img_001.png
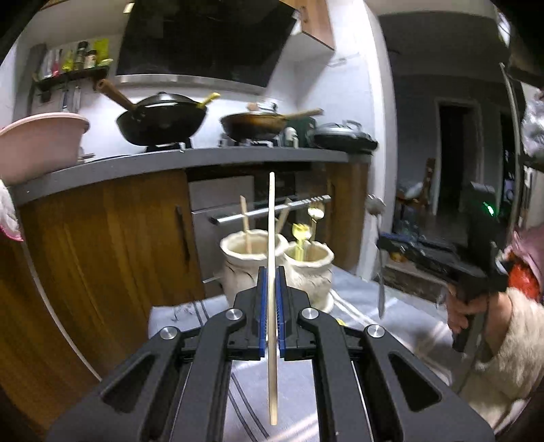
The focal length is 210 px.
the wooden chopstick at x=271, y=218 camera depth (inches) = 6.4
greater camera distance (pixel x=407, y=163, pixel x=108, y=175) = pixel x=407, y=163
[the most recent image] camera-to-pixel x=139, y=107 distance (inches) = 18.6
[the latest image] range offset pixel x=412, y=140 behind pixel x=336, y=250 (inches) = 63.1
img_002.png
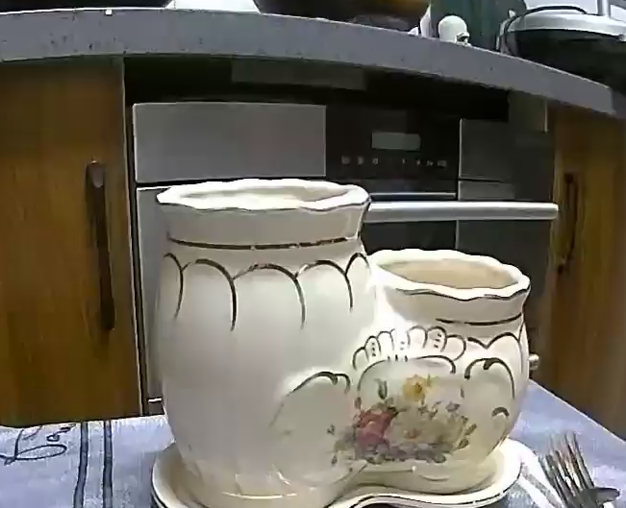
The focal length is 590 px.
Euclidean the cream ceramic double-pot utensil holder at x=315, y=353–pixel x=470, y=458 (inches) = 3.8
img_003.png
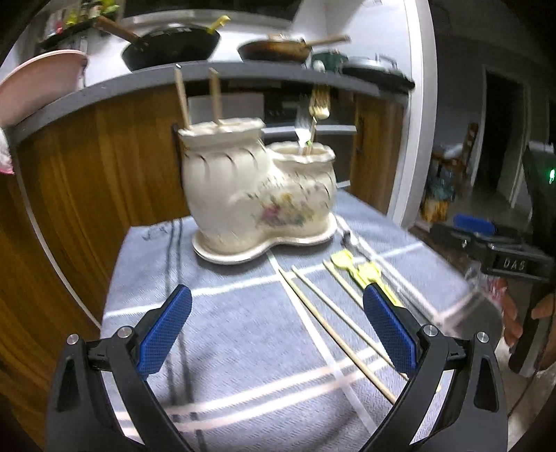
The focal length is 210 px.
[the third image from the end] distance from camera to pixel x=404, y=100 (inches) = 99.3
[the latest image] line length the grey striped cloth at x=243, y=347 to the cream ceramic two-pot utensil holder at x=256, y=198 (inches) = 5.3
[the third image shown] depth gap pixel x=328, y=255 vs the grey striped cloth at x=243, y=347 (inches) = 4.1
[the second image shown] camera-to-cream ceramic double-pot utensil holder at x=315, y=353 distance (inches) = 8.3
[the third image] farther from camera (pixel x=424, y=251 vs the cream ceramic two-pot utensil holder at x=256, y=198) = pixel x=424, y=251
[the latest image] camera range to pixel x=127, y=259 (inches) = 9.8
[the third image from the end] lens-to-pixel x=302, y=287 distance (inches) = 11.1
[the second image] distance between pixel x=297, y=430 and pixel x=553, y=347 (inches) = 30.6
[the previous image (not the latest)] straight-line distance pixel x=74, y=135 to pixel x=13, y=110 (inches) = 2.3
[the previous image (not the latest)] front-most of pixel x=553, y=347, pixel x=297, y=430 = pixel x=297, y=430
